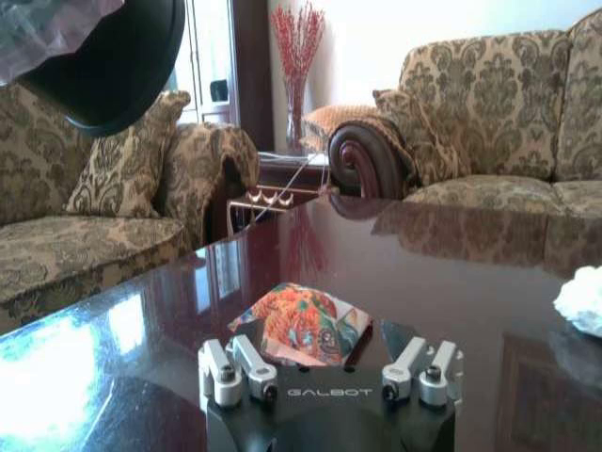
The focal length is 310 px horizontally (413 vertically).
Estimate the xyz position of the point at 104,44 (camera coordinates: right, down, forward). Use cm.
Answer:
(-21.6, -15.1, 32.8)

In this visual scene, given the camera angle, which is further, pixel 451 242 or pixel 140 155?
pixel 140 155

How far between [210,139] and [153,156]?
193 mm

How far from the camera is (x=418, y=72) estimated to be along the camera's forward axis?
1632 mm

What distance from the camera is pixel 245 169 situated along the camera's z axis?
112.1 cm

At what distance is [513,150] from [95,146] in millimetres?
1769

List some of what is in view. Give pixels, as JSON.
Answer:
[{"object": "colourful orange-patterned snack wrapper", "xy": [307, 326]}]

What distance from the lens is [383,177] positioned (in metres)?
1.217

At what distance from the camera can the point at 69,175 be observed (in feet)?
3.726

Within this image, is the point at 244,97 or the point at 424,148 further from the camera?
the point at 244,97

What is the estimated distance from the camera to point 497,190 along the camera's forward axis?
1.064 m

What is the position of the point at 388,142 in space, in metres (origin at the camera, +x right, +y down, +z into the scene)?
(0.339, -0.265, 1.217)

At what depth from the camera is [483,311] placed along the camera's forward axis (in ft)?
1.016

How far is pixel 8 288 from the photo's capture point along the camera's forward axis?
60.1 centimetres

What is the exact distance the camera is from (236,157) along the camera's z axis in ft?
3.431

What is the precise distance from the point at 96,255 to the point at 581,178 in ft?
5.830

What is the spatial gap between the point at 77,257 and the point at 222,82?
73.84 inches

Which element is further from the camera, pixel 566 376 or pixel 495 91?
pixel 495 91
